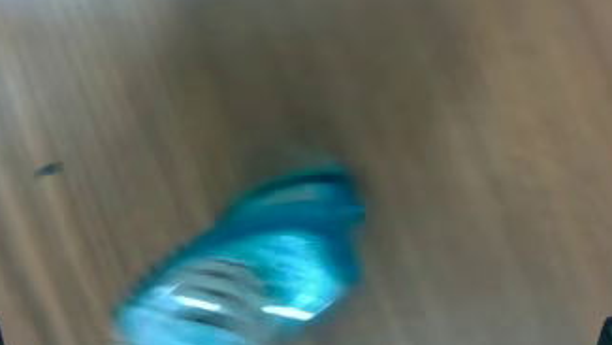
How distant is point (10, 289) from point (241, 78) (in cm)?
17.1

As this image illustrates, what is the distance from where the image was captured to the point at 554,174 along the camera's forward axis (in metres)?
0.295

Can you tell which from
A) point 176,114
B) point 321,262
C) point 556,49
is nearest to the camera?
point 321,262

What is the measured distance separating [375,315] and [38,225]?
0.183 metres

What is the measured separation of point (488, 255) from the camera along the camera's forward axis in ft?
0.997

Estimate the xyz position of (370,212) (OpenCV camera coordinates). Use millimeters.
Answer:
(32, 19, 306)

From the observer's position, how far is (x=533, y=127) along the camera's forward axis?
0.960ft

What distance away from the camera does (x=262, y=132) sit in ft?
1.003

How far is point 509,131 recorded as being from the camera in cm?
29.4

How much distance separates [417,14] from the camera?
29.0cm

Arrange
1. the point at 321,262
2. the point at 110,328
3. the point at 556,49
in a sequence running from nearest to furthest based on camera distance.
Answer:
the point at 321,262 < the point at 556,49 < the point at 110,328

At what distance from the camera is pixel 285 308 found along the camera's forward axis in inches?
6.88

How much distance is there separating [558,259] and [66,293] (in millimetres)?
252

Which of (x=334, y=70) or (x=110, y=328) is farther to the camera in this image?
(x=110, y=328)

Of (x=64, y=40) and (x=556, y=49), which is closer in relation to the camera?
(x=556, y=49)

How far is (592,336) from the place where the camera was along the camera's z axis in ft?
1.000

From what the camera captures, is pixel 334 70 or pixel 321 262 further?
pixel 334 70

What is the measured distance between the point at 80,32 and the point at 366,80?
0.149 meters

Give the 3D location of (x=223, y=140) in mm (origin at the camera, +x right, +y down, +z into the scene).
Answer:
(-42, -17, 308)

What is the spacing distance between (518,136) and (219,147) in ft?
0.482

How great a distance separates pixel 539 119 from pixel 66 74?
9.37 inches

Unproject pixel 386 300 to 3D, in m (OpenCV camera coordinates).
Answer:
(0.041, 0.063, 0.312)

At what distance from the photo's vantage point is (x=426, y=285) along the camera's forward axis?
30.9cm
